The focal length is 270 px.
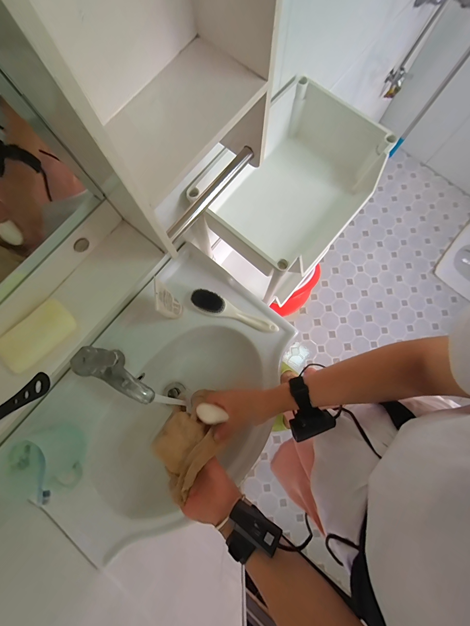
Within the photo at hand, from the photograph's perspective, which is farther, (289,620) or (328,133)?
(328,133)

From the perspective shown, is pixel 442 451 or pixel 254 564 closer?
pixel 442 451

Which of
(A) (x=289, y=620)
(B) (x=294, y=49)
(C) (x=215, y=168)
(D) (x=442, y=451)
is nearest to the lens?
(D) (x=442, y=451)

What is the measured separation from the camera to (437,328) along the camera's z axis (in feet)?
4.557

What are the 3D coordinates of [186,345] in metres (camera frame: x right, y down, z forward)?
(-0.111, 0.074, 0.610)

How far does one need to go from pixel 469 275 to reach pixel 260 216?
4.952 feet

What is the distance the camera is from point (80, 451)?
54.1 cm

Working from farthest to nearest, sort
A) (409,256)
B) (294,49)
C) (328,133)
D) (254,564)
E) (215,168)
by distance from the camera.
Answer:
(409,256) > (294,49) > (328,133) > (215,168) > (254,564)

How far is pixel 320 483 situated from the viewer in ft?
1.469

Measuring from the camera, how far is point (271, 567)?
358 millimetres

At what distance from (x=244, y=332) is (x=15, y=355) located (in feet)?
1.243

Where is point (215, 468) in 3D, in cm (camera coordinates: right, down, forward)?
(-3.1, 24.9, 43.1)

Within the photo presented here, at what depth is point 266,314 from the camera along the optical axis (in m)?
0.580

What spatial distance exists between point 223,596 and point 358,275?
138.1cm

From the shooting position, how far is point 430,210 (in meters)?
1.526

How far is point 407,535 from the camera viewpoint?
24.4cm

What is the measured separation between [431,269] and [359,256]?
394 millimetres

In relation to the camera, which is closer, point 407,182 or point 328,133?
point 328,133

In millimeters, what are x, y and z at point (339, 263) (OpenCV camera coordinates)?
(570, -268, 1463)

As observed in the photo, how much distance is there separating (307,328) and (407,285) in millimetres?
593

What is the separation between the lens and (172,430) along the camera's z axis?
495 mm

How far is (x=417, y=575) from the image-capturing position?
0.737 feet

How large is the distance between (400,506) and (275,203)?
575 millimetres
